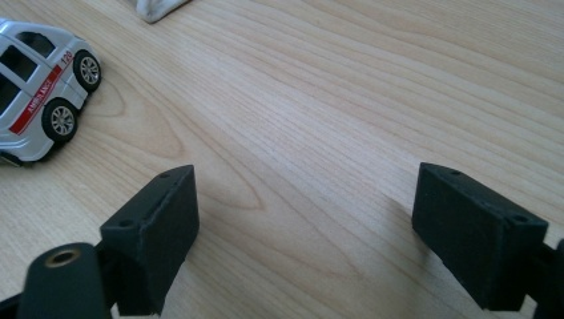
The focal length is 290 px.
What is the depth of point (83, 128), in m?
0.12
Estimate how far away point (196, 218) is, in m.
0.10
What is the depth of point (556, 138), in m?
0.12
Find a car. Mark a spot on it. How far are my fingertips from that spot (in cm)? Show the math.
Where the fingertips would meet: pixel (304, 181), depth ~ 11.2 cm
Car: pixel (49, 63), depth ~ 11.1 cm
Ahead = object depth - fingertip depth = 11.1 - 11.2 = -0.1 cm
Right of the fingertips ~ -9.8 cm
Down from the fingertips ~ -4.6 cm
Distance = sqrt(ahead**2 + right**2 + down**2) = sqrt((-0.1)**2 + (-9.8)**2 + (-4.6)**2) = 10.8 cm
